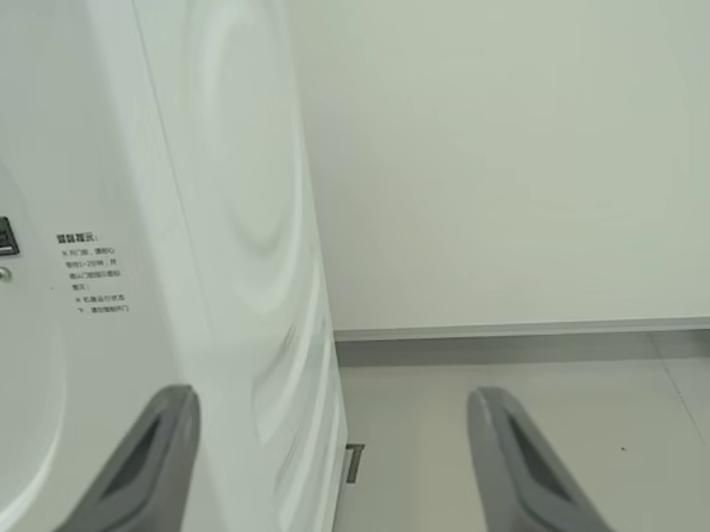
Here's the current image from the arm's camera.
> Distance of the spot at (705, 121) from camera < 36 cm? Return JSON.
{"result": false}
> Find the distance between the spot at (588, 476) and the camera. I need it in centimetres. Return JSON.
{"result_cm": 80.3}
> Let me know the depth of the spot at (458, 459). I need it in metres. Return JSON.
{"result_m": 0.845}
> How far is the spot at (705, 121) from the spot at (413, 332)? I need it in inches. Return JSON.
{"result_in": 17.9}
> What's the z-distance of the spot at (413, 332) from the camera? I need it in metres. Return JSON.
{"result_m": 1.024}
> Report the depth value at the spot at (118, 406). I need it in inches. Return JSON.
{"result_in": 14.4}
